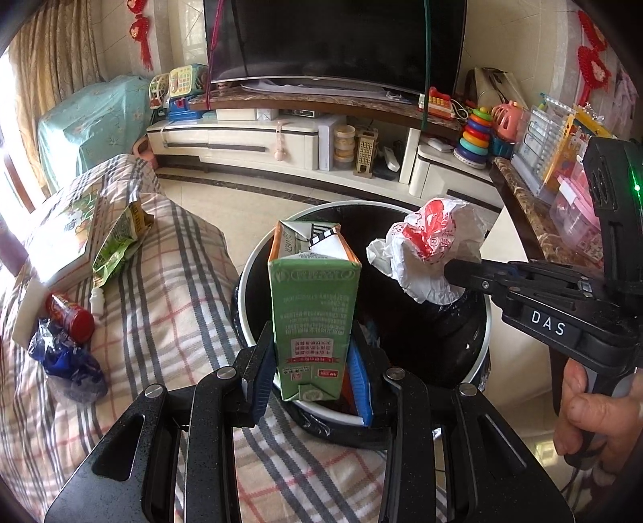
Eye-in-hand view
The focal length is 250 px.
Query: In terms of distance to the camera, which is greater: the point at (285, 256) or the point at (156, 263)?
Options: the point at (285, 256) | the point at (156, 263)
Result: the point at (156, 263)
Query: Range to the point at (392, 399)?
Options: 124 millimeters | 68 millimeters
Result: 68 millimeters
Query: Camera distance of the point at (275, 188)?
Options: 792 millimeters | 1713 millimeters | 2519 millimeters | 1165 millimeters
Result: 1165 millimeters
